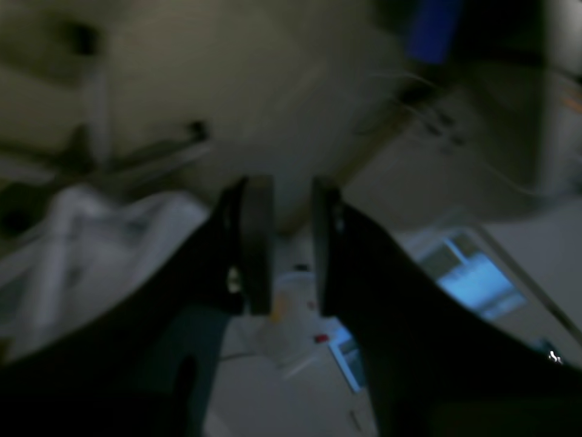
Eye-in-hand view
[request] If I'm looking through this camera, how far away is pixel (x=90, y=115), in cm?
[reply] It's about 22.1 centimeters away.
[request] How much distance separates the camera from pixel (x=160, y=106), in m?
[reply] It's 0.242 meters away.
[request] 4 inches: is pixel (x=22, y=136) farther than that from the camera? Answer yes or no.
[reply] yes
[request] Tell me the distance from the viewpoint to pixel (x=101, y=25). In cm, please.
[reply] Somewhere near 18.8 centimeters.
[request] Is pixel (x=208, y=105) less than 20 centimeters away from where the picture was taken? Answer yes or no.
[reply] no
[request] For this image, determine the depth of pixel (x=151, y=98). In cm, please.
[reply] I'd estimate 23.4 centimeters.
